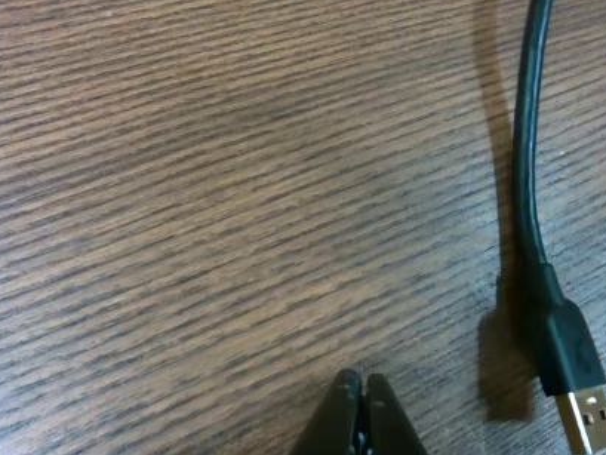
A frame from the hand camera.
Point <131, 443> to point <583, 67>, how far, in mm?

144

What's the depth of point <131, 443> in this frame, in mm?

92

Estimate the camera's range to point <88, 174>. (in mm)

100

